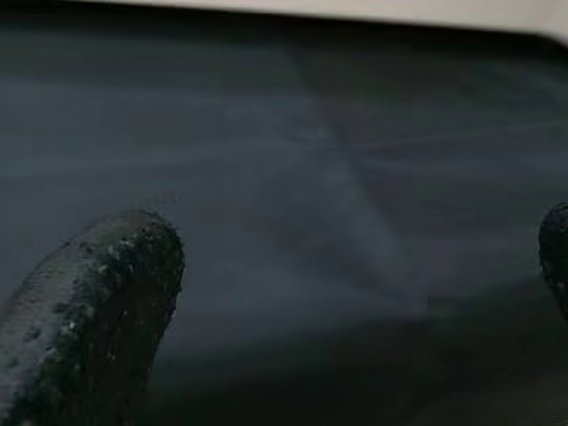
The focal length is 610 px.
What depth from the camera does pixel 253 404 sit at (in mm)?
154

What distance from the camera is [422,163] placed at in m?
0.205

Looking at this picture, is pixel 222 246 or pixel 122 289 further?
pixel 222 246

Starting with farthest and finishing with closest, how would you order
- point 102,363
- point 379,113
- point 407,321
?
point 379,113 → point 407,321 → point 102,363

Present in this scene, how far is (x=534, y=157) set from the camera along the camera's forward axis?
21.5 centimetres

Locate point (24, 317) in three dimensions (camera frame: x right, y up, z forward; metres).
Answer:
(-0.027, -0.011, 0.067)

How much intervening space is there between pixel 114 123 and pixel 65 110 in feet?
0.056

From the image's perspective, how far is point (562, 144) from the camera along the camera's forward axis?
0.730 feet

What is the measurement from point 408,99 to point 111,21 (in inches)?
4.79

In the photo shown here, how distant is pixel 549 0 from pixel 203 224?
0.604 ft

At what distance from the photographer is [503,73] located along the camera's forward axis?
0.253 m

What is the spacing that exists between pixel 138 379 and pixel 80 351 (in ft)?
0.070

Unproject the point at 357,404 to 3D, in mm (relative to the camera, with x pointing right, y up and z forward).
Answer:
(20, -52, 165)

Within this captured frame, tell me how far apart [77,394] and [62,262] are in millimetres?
17

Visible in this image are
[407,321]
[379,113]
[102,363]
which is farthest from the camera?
[379,113]

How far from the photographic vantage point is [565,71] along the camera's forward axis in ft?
0.856

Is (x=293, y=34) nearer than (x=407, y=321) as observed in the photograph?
No

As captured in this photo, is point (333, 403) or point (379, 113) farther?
point (379, 113)

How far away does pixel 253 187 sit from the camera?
0.189 m

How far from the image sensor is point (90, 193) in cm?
18.0

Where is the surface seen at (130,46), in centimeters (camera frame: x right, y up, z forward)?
(-5.8, 6.3, 23.1)

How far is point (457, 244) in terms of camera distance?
0.180m

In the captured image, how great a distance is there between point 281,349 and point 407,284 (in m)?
0.041
